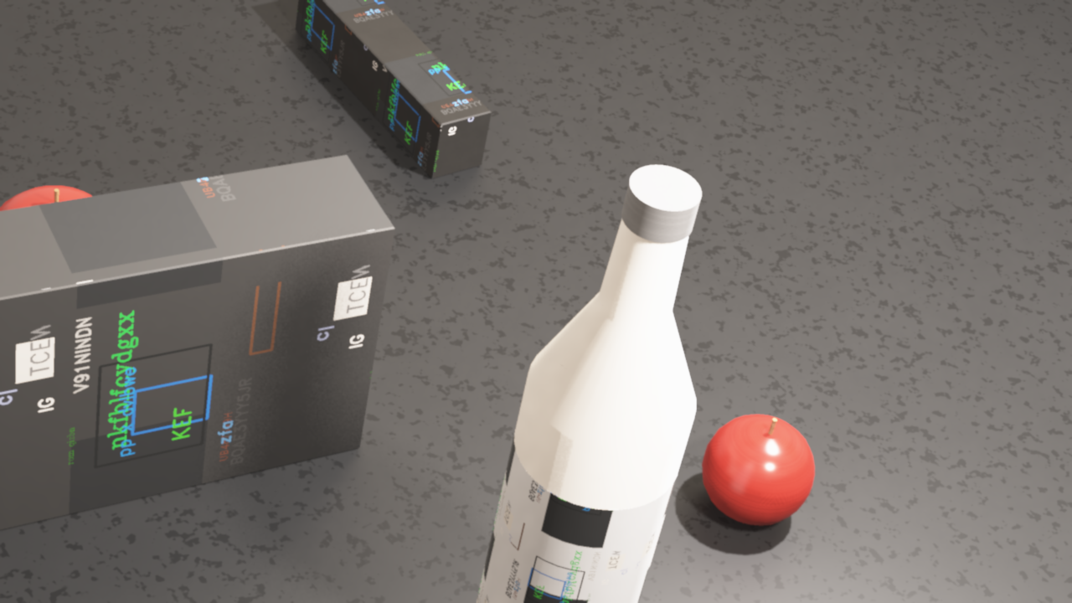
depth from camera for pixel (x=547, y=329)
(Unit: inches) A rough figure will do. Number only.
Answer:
49
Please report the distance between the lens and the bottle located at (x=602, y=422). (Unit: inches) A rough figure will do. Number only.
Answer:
36
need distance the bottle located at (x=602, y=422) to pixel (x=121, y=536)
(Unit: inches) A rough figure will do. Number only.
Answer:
12
